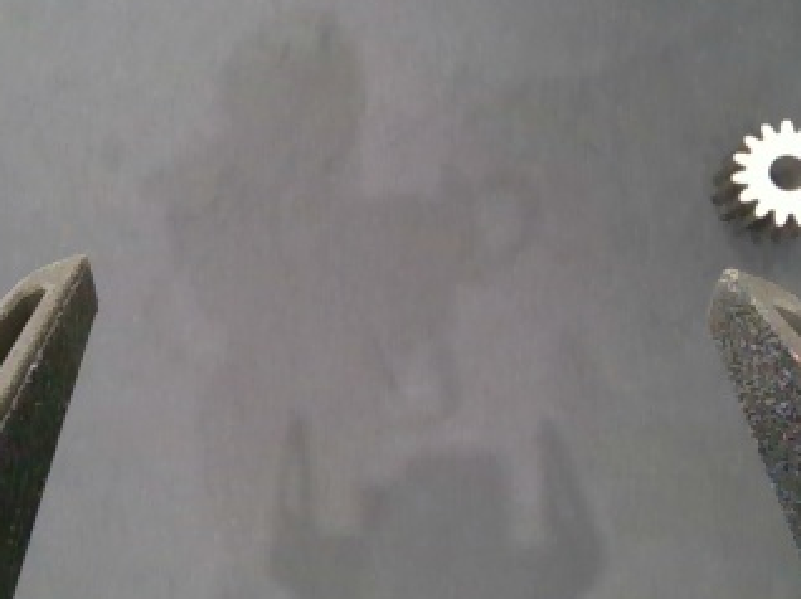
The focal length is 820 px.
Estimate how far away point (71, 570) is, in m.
0.35
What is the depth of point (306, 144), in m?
0.37
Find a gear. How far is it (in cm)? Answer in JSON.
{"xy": [769, 197], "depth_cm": 31.5}
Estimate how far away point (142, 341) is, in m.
0.36
